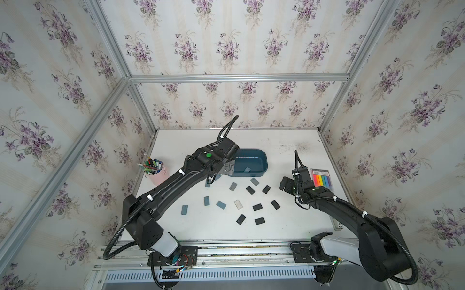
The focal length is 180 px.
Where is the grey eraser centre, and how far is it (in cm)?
(233, 185), 95.0 cm
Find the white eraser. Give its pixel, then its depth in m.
(237, 203), 0.885 m
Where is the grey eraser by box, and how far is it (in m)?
(254, 182), 0.964 m
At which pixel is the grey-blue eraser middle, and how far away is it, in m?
(221, 205), 0.881 m
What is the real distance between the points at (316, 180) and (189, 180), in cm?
75.4
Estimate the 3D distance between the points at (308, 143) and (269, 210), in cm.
53.0
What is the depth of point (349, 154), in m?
1.013
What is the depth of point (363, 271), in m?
0.707
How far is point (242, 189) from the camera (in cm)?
93.6
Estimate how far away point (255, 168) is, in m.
1.010
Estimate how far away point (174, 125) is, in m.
1.224
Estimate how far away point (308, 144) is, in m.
1.136
